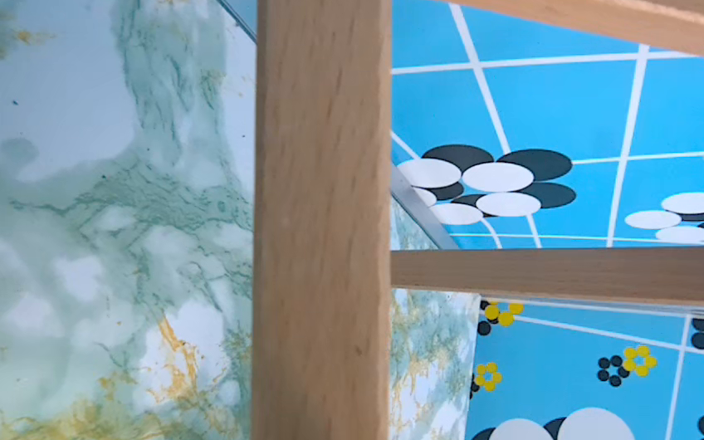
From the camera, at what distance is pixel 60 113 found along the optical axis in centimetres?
16.1

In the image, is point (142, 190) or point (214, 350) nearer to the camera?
point (142, 190)

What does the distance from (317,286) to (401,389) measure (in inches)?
14.89

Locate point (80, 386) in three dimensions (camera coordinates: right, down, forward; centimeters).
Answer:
(-8.6, 4.9, 16.6)

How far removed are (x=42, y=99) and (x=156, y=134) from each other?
45 mm

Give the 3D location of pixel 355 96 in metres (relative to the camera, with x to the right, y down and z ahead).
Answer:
(0.000, -0.017, 0.085)

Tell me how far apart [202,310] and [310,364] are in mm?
152

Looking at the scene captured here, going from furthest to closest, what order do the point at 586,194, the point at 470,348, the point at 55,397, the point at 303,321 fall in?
the point at 470,348 > the point at 586,194 > the point at 55,397 > the point at 303,321

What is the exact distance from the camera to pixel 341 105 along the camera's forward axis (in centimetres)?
8.4

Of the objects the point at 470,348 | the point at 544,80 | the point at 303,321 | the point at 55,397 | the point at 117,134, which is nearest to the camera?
the point at 303,321

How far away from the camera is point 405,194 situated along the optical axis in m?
0.463

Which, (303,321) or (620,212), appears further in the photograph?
(620,212)

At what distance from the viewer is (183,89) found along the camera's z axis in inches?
8.23

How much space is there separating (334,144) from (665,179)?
418mm

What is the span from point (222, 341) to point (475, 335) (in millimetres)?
472

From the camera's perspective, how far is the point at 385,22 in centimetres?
8.8

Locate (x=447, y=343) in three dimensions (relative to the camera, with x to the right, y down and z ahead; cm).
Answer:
(9.2, 11.4, 54.8)

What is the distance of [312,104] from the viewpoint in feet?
0.275

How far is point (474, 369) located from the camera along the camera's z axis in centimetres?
70.5

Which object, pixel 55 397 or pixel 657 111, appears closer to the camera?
pixel 55 397

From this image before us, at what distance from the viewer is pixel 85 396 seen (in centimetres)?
16.8

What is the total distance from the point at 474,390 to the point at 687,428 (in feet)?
0.721

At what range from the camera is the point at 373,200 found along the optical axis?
0.083 metres
